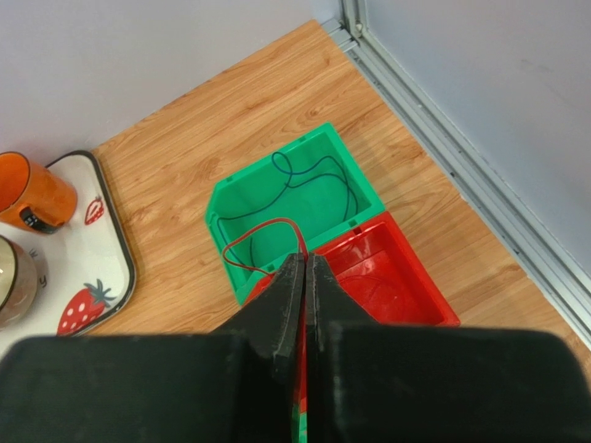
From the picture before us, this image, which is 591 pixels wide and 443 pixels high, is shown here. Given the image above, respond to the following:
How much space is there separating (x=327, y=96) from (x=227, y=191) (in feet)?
0.67

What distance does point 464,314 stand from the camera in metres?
0.40

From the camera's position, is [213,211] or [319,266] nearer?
[319,266]

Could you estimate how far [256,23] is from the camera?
55.5 cm

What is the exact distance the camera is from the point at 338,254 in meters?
0.39

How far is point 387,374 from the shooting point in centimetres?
3.2

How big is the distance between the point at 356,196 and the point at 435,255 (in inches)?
4.29

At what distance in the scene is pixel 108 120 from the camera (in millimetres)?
574

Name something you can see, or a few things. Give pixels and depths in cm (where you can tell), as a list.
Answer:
- red cable [281, 219]
- red bin [389, 269]: 42.6 cm

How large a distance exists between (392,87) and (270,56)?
0.607ft

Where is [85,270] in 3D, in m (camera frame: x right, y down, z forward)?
(-0.273, 0.064, 0.520)

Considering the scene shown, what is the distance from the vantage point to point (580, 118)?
1.040ft

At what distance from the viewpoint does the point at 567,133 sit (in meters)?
0.34

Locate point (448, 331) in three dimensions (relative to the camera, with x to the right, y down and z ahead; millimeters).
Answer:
(13, 10, 34)

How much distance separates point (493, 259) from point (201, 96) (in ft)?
1.47

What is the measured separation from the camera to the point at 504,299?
39.3 cm

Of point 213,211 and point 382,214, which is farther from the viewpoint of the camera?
point 213,211

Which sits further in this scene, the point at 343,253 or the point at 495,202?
the point at 495,202
